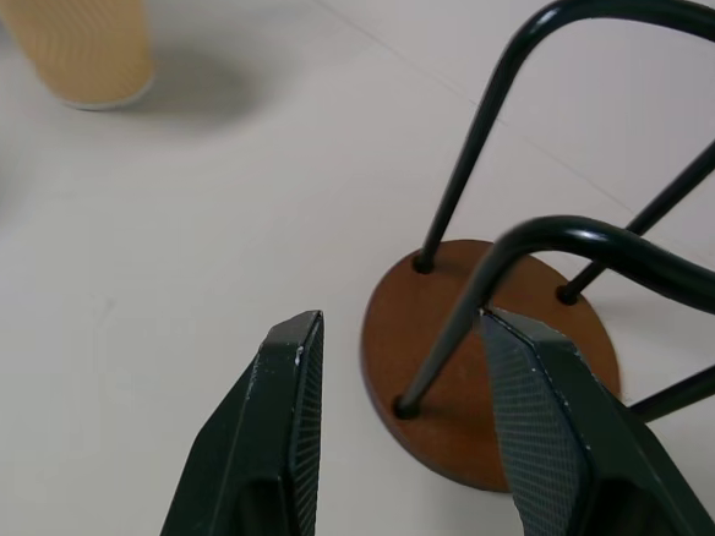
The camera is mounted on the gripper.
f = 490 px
distance from point (x=392, y=372) to point (x=168, y=109) (centimetres)? No need to be exact. Digits only.
18
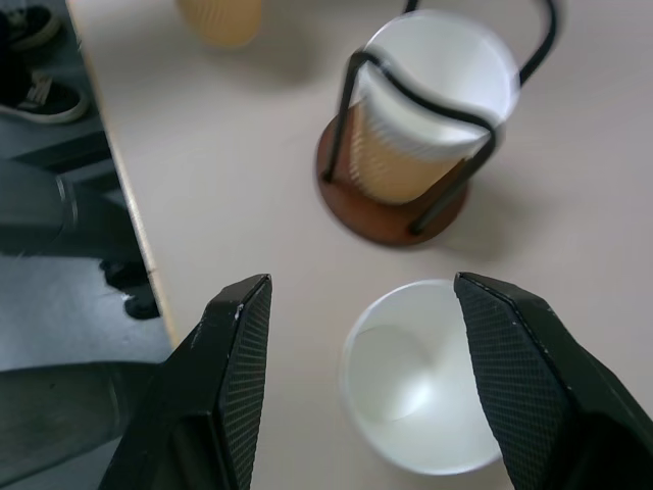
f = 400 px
distance from point (x=100, y=30) to point (x=155, y=142) (centimetres)? No need to be exact. Digits only.
10
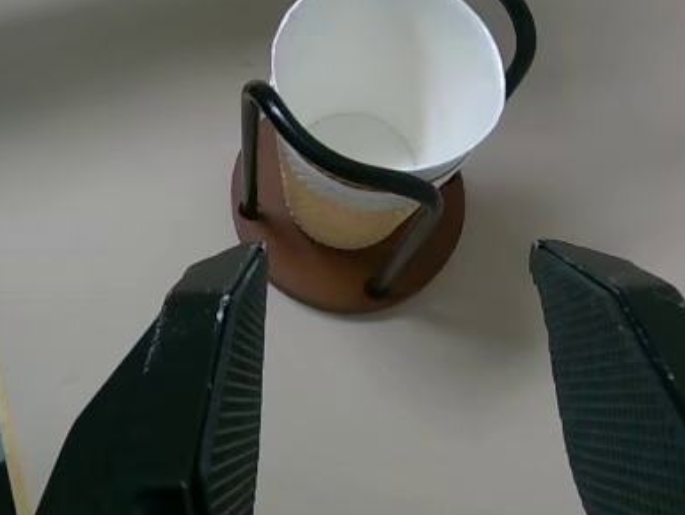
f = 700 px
distance from point (x=673, y=416) to point (x=364, y=244) (centimetres)? No need to be exact. Digits only.
23
